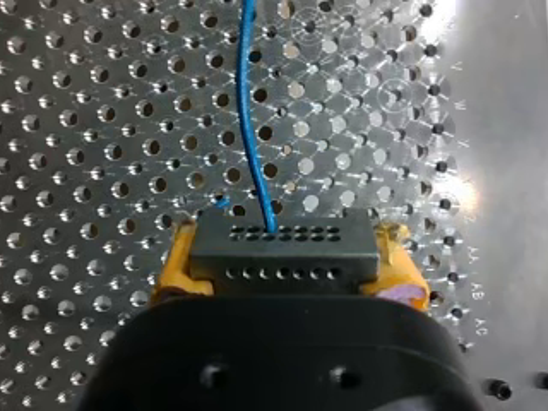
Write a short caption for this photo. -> A blue cable runs down to a grey block with two rows of holes, above a perforated metal surface.
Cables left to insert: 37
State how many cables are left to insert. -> There are 37 cables left to insert.
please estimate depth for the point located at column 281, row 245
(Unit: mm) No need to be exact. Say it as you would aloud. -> One hundred seventeen millimetres.
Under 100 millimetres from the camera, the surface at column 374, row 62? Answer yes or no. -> No.
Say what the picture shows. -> The picture shows a close view from a gripper of a blue cable meeting a dark grey block with holes, with a perforated metal plate behind.
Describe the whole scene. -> A shiny metal surface covered in a grid of holes fills most of the view, with a plain metal area and some letters along the right. A dark grey block with two rows of holes sits between yellow-orange pieces, and a blue cable reaches it from the top. A black, out-of-focus part of the gripper or its mount fills the bottom of the frame.
